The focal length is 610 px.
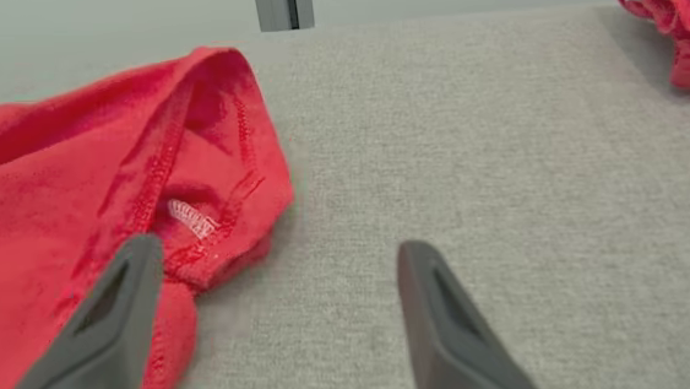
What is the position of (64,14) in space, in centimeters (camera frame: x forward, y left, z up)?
(67.6, 32.9, 21.2)

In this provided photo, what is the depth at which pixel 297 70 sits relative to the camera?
32.8 centimetres

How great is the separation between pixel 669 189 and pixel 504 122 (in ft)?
0.23

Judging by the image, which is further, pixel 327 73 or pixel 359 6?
pixel 359 6

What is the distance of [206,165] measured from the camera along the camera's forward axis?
0.704 feet

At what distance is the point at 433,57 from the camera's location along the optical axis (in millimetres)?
327

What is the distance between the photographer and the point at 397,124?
0.878 feet

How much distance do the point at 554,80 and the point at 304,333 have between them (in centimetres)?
18.3

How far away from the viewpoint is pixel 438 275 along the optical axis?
97 millimetres

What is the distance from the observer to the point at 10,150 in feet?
0.71

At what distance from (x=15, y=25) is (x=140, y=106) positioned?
1.910 feet

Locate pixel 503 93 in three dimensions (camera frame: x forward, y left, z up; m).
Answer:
(0.284, -0.071, 0.046)

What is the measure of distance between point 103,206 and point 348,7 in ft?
1.70

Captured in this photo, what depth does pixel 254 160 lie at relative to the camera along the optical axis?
22.4 centimetres

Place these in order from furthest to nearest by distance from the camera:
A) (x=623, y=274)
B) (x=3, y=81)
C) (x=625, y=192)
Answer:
(x=3, y=81) > (x=625, y=192) > (x=623, y=274)

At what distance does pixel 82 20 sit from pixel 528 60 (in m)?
0.56

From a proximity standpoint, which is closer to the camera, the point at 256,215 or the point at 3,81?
the point at 256,215

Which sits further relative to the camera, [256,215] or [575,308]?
[256,215]

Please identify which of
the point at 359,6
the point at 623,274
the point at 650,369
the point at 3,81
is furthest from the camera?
the point at 359,6

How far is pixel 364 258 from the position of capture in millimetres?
201

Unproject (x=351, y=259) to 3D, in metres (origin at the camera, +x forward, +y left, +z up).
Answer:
(0.201, -0.001, -0.022)

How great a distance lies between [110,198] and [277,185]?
0.192 feet

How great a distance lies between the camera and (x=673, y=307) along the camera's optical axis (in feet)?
0.59
